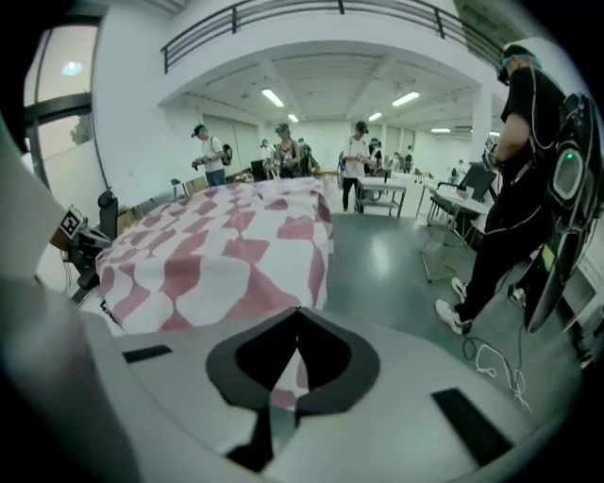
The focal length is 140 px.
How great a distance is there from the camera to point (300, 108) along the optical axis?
13.306 ft

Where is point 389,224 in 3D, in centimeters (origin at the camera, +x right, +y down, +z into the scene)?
(127.1, -20.6, 184.4)

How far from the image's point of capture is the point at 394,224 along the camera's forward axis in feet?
6.013

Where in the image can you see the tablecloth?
[217,254]

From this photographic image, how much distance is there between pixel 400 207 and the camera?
1913 mm

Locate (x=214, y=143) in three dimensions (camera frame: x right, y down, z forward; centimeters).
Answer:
(-142.8, -157.9, 191.0)

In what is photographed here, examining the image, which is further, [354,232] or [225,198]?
[354,232]

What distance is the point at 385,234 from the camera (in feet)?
5.380

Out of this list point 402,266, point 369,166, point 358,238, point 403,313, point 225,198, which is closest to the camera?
point 225,198

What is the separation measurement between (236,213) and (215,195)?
0.290m

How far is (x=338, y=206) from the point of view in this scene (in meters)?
3.226

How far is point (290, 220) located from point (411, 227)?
2.132 m

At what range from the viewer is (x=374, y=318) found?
2.737 ft

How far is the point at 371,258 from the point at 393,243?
0.416m

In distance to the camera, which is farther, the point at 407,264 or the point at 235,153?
the point at 235,153

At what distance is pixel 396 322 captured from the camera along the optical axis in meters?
0.778

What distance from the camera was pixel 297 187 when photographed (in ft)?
1.687

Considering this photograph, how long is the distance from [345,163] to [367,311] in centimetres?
222.9
